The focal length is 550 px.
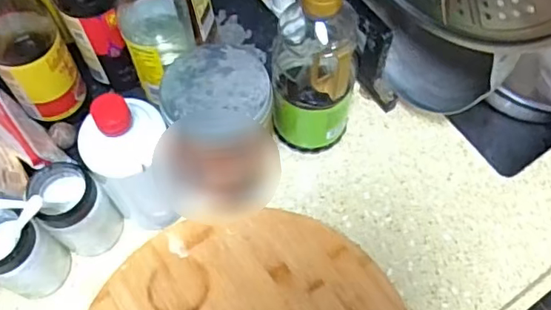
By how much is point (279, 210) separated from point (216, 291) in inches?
4.17

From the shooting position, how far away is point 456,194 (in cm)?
60.4

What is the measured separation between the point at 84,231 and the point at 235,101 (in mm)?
195

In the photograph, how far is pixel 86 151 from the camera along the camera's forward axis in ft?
1.555

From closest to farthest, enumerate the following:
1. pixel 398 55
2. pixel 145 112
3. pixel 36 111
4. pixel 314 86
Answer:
pixel 145 112
pixel 314 86
pixel 36 111
pixel 398 55

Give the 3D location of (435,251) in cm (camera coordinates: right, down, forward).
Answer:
(16.7, 10.1, 57.6)

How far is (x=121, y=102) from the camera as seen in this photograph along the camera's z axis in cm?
44.2

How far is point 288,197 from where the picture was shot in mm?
603

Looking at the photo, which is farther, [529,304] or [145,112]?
[529,304]

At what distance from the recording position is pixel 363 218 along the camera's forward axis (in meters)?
0.594

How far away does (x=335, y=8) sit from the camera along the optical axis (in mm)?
453

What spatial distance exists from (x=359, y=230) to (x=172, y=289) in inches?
8.00

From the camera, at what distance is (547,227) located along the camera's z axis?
58.9 cm

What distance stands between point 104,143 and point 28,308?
0.210 meters

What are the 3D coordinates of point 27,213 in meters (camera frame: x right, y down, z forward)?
(-0.207, 0.049, 0.460)

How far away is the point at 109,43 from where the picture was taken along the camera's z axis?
551 millimetres

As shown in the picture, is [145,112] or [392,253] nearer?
[145,112]

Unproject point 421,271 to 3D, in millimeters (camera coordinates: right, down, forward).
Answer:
(150, 119, 566)

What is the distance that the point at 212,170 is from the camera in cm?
54.7

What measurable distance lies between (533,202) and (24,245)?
1.690 ft

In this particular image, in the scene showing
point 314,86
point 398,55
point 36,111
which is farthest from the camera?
point 398,55

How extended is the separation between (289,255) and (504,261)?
224mm
